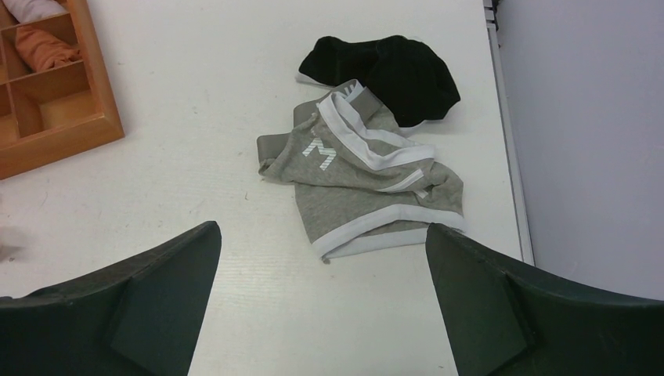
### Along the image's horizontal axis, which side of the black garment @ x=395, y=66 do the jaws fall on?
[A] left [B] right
A

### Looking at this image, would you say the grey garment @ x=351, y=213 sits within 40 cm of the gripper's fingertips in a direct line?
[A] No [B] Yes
B

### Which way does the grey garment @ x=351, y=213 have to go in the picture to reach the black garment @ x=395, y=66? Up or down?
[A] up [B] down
A

